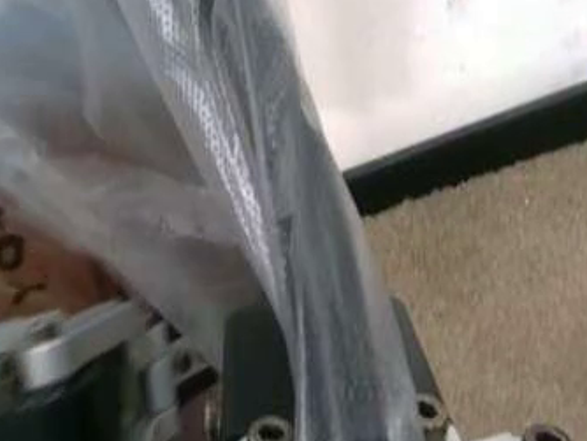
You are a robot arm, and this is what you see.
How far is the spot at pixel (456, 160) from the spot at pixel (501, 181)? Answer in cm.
distance from the spot at pixel (456, 160) to the spot at pixel (501, 181) is roughly 5 centimetres
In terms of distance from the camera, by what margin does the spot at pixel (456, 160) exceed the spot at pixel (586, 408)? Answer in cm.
The range offset of the spot at pixel (456, 160) beyond the spot at pixel (586, 408) is 15 centimetres.
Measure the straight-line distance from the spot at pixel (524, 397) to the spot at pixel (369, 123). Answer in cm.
The vector from the spot at pixel (524, 397) to the spot at pixel (369, 123) has a length of 23 centimetres.
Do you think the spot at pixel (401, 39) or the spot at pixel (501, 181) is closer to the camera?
Between the spot at pixel (401, 39) and the spot at pixel (501, 181), the one that comes first in depth is the spot at pixel (401, 39).
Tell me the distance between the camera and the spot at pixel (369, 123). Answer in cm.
Looking through the camera, the spot at pixel (369, 123) is about 57 centimetres away.
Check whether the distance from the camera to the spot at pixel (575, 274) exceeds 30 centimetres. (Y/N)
Y.
